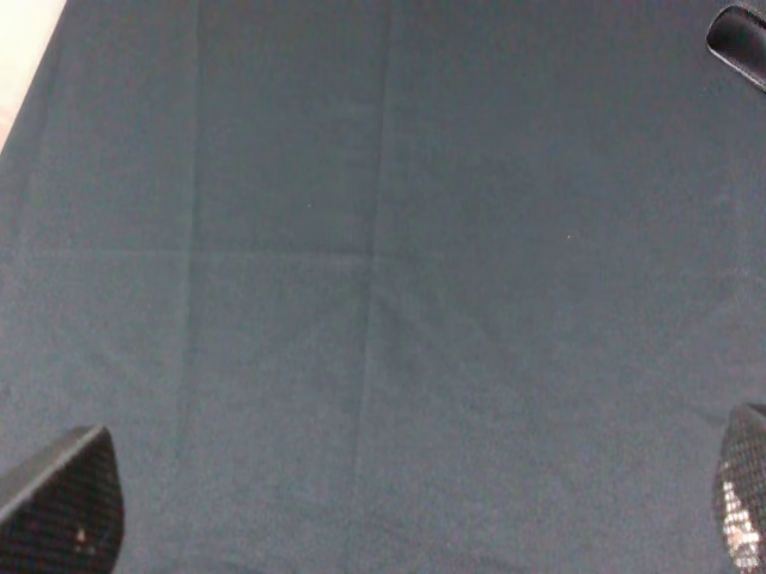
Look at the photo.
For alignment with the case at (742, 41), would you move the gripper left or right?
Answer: Right, judging by the image.
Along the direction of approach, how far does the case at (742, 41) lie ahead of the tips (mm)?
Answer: Still 376 millimetres.
